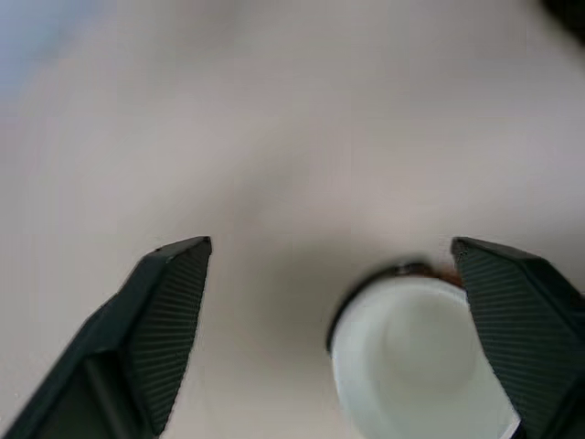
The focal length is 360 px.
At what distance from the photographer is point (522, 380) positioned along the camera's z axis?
74 millimetres

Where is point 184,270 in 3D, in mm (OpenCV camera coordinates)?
(-25, 11, 81)

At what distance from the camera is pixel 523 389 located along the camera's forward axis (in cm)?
7.4

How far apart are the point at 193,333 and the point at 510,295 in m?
0.073

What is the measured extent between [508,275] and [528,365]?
0.018m

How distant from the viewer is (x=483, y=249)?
8.7cm

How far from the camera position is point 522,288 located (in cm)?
7.1

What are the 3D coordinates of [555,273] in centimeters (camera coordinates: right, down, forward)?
(5.2, 1.0, 7.0)

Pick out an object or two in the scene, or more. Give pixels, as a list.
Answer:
- top cup [416, 366]

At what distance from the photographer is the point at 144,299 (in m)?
0.065

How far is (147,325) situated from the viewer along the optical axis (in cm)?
6.3

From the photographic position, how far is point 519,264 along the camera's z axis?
7.4 cm

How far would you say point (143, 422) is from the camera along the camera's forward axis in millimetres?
64
